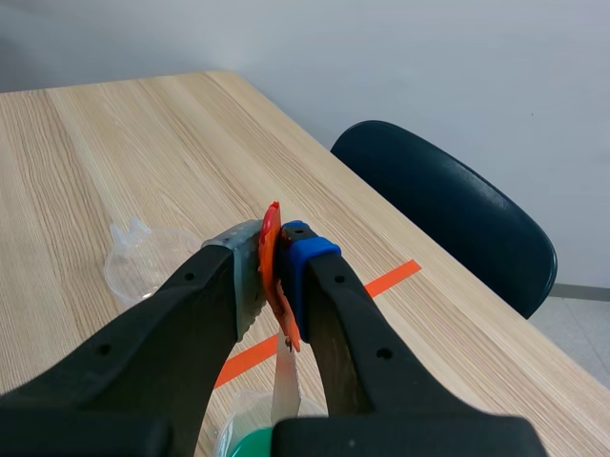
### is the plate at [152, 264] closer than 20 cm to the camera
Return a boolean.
False

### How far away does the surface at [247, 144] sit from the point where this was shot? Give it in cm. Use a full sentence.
The surface at [247, 144] lies at roughly 67.7 cm from the camera.

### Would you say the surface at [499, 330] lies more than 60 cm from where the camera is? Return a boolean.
False

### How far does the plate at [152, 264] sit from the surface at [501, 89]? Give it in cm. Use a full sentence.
A straight line from the surface at [501, 89] to the plate at [152, 264] would be 90.1 cm long.

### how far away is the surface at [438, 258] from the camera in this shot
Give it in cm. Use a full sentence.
In camera coordinates, the surface at [438, 258] has a depth of 55.4 cm.

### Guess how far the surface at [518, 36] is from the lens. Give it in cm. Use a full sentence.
The surface at [518, 36] appears at a camera distance of 82.5 cm.

